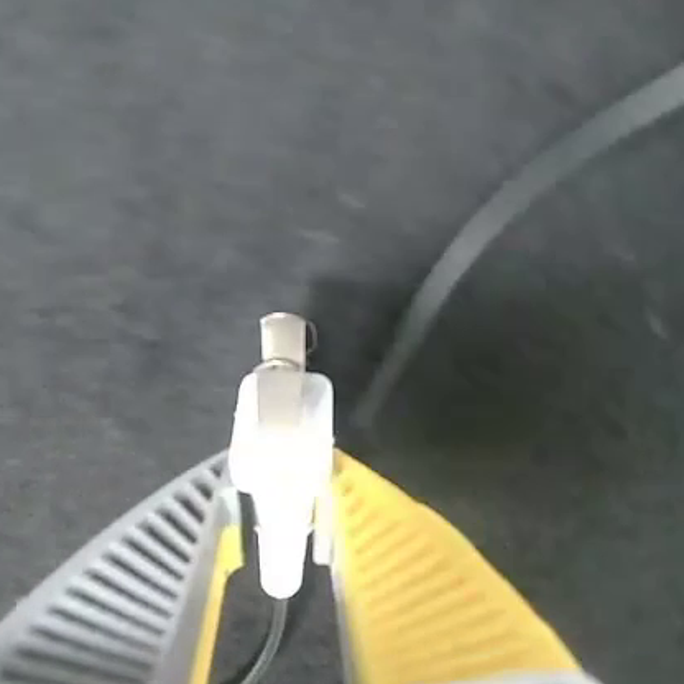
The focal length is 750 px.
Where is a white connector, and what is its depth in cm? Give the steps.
Position in the image: (280, 456)
Edges: (229, 455), (332, 455)
Span in the image = 332 − 229 = 103 px
True span ≈ 1.6 cm
Depth = focal length × true span / span in the image = 750 × 1.6 / 103 = 11.7 cm
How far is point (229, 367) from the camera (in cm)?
12.2
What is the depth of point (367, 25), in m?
0.098
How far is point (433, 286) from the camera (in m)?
0.115
